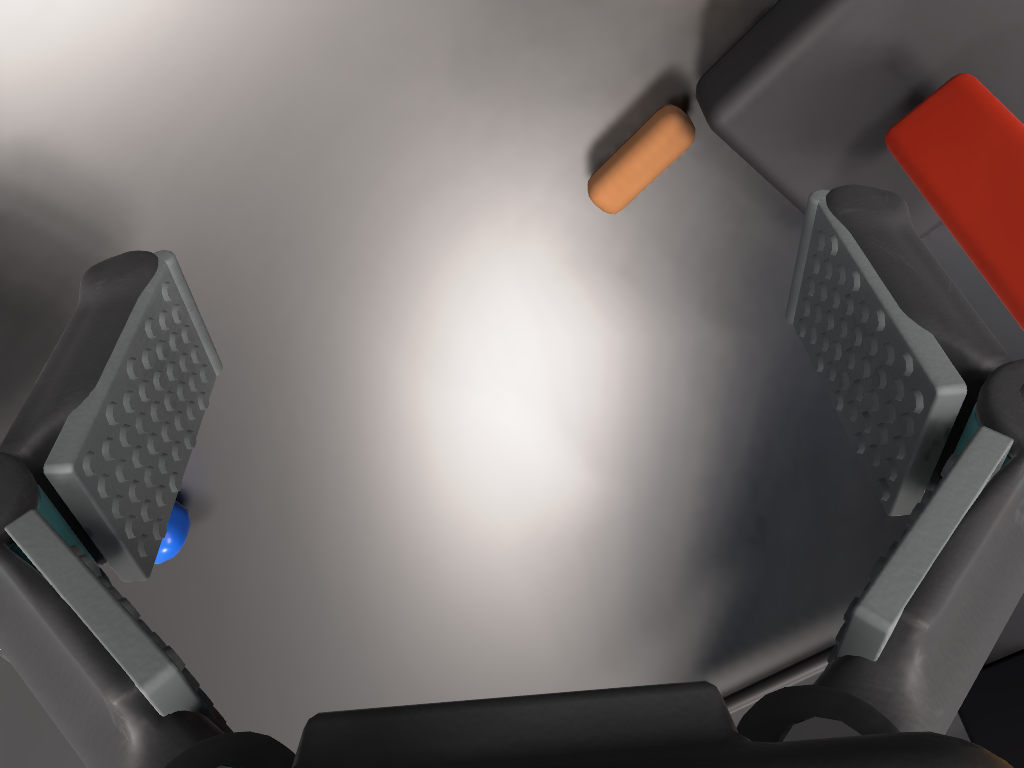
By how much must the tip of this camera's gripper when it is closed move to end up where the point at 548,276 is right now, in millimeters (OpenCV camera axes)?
(16, -23, 175)

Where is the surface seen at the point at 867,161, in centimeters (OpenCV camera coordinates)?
(10.7, -6.7, 25.1)

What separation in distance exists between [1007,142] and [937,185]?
0.017 m

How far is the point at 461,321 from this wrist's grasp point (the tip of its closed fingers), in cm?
18.9

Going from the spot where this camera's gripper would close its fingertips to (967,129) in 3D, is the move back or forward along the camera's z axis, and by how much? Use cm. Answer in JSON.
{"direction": "forward", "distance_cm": 7.1}

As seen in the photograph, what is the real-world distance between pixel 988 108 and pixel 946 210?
0.029 meters

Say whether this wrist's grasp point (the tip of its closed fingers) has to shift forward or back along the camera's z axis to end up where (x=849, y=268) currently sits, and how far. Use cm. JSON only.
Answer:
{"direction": "back", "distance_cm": 2.1}

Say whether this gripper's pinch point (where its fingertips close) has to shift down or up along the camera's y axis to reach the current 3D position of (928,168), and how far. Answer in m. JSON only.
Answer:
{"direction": "up", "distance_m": 0.037}

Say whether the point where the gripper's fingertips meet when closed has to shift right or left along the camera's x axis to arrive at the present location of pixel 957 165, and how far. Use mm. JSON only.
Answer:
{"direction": "right", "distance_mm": 111}

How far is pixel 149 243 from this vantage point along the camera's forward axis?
0.292m

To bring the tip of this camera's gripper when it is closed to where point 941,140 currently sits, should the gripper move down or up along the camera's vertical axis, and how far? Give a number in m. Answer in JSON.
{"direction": "up", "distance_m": 0.045}

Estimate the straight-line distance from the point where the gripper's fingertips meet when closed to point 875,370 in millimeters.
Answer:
59

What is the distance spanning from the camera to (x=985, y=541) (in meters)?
0.083

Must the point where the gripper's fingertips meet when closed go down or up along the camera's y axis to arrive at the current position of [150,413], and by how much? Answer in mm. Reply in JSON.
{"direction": "down", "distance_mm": 21}

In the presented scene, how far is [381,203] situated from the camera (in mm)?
286

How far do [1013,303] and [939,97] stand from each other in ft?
0.237

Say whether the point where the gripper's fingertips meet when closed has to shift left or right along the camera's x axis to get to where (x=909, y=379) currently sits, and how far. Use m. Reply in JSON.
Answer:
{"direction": "right", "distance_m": 0.051}

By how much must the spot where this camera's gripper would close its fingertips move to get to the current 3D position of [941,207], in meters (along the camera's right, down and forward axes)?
(0.107, -0.026, 0.067)

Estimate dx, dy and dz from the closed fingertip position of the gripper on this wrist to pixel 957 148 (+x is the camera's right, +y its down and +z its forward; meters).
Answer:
(0.113, -0.041, 0.070)

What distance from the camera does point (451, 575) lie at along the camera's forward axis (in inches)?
17.59
